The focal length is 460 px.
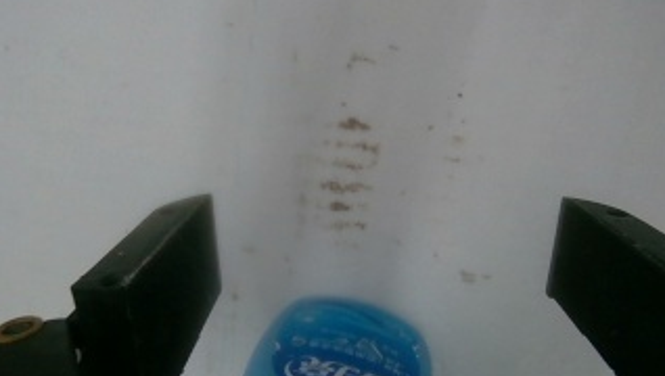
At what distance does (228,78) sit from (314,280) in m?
0.12

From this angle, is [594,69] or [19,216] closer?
[594,69]

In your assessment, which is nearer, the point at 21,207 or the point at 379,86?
the point at 379,86

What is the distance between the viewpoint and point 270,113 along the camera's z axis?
9.83 inches

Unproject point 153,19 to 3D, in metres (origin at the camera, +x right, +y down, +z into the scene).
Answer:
(-0.098, -0.092, 0.252)

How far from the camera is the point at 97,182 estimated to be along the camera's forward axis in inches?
10.90

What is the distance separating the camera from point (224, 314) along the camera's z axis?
0.28m

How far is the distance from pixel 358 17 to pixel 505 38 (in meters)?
0.07

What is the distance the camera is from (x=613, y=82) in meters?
0.22

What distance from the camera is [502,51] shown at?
223 millimetres

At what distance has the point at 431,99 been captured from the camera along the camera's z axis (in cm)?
23.3

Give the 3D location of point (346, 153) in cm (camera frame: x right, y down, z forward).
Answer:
(0.7, -1.8, 24.6)

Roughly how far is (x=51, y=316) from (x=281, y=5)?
251 mm

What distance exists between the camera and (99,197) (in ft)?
0.91

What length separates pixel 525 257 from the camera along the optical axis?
0.24 metres

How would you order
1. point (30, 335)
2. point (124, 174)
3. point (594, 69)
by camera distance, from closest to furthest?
point (30, 335), point (594, 69), point (124, 174)

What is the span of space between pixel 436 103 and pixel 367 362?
0.13 meters

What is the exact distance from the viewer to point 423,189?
0.791ft

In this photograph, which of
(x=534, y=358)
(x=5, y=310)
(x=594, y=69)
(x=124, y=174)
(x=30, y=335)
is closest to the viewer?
(x=30, y=335)

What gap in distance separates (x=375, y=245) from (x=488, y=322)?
0.249 feet

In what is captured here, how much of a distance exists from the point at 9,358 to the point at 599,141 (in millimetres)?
242

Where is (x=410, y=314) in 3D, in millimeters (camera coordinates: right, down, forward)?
(44, 72, 254)

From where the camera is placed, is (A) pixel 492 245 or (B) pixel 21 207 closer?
(A) pixel 492 245
